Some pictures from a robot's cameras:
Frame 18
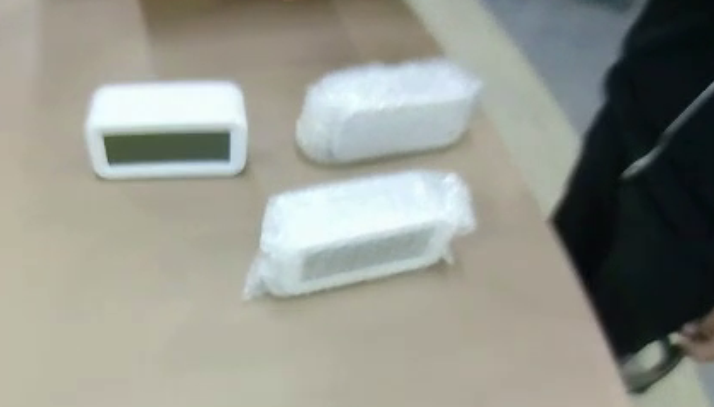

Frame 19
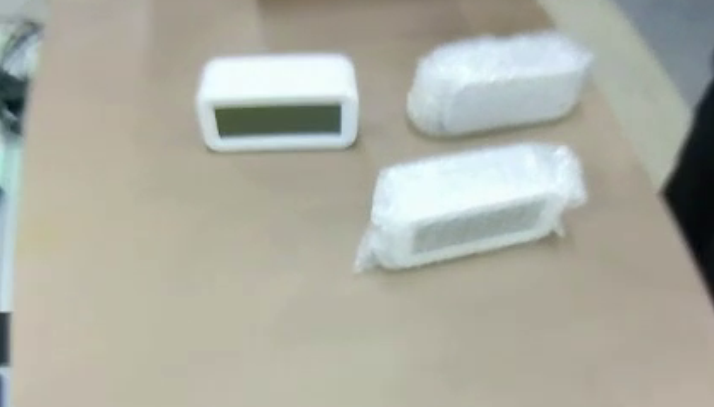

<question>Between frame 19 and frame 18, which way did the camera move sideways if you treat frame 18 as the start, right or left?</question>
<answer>Left.</answer>
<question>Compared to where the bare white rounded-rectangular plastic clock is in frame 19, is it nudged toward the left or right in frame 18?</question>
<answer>Left.</answer>
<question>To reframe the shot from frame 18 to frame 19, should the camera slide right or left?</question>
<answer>Left.</answer>
